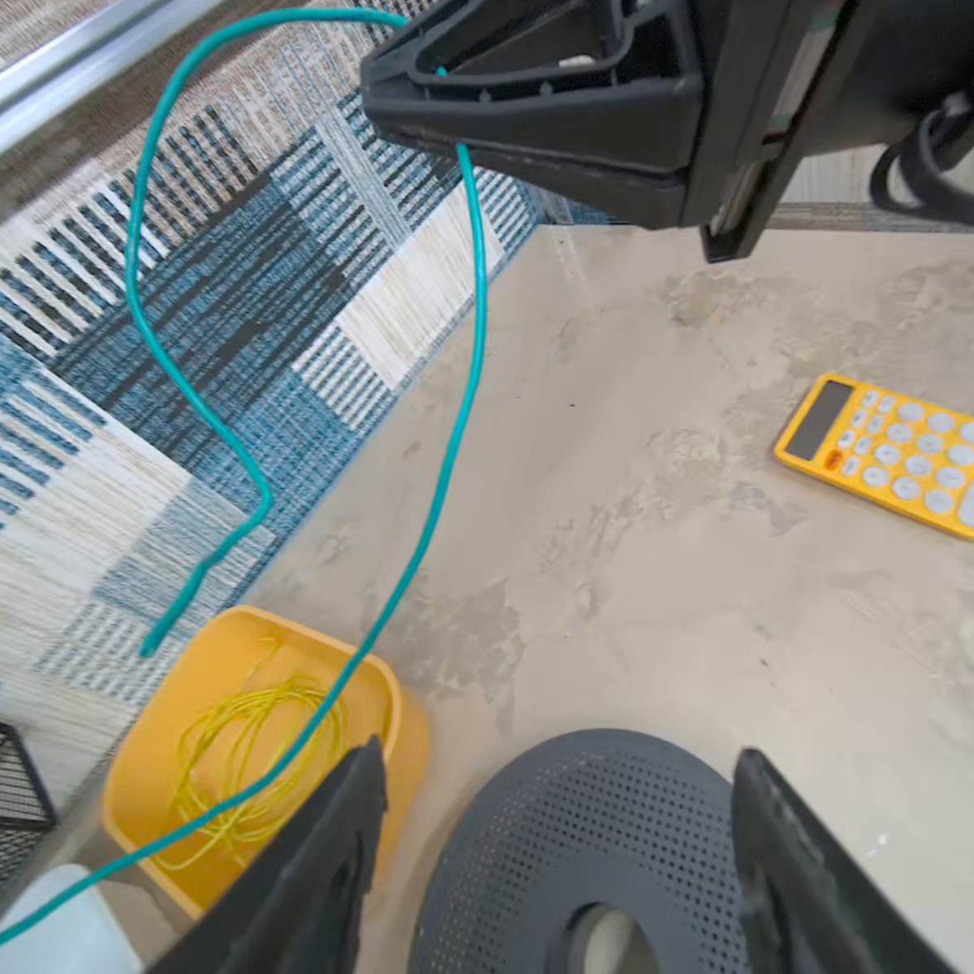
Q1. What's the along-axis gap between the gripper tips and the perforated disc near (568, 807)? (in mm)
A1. 123

